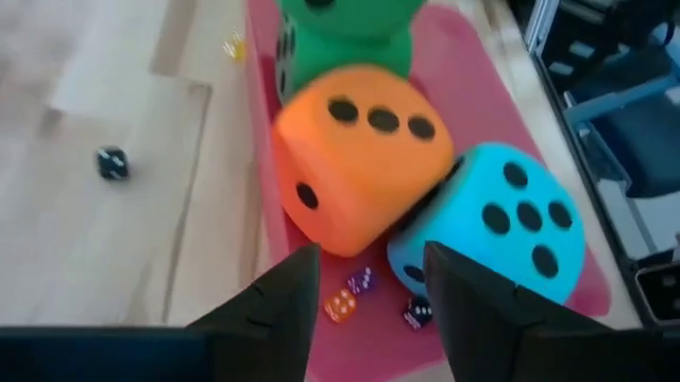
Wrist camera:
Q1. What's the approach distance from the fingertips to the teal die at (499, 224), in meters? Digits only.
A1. 0.058

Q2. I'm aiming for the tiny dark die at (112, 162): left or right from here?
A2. left

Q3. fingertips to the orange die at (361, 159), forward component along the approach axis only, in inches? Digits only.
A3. 2.5

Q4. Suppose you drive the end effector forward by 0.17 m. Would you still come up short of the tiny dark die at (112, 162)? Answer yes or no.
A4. no

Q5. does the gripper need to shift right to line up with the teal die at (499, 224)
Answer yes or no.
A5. yes

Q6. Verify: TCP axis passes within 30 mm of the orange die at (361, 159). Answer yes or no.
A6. yes

